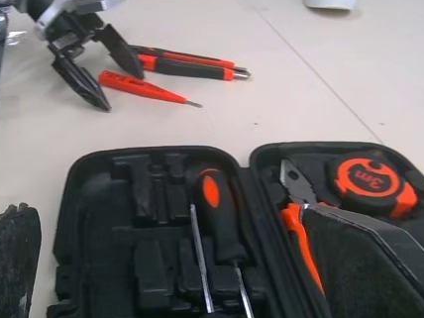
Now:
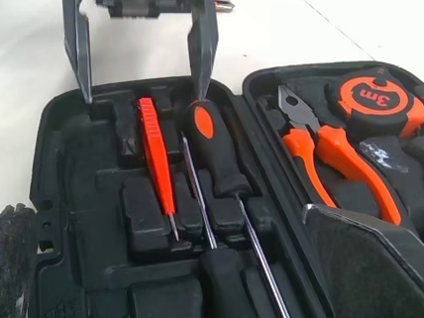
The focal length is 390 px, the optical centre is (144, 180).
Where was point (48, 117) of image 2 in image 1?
[73, 175]
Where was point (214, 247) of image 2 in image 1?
[210, 311]
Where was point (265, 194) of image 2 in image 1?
[261, 265]
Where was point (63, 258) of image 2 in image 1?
[77, 310]
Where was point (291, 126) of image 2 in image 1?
[290, 200]
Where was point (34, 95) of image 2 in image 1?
[62, 149]
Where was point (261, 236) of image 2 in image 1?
[253, 303]
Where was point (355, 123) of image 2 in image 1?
[348, 202]
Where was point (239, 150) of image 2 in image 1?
[240, 220]
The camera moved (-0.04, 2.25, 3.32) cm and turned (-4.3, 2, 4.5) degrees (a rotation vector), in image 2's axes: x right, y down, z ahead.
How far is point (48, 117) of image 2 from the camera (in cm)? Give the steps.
In image 1: (73, 175)
Lens distortion: small
Corrected for the turn = (73, 175) rotated by (4.3, -2, -4.5) degrees = (57, 152)
Parallax in y = 152 - 117 = 35 px
Pixels from centre = 152 - 180 = -28 px
Depth = (focal length · move down - pixels from centre · move ahead) / parallax = (390 · 2.25 - (-28) · 3.32) / 35 = (877.5 - (-92.96)) / 35 = 970.46 / 35 = 27.7 cm
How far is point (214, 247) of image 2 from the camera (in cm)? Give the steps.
In image 1: (210, 311)
Lens distortion: small
Corrected for the turn = (210, 311) rotated by (4.3, -2, -4.5) degrees = (203, 274)
Parallax in y = 274 - 247 = 27 px
Pixels from centre = 274 - 180 = 94 px
Depth = (focal length · move down - pixels from centre · move ahead) / parallax = (390 · 2.25 - 94 · 3.32) / 27 = (877.5 - 312.08) / 27 = 565.42 / 27 = 20.9 cm
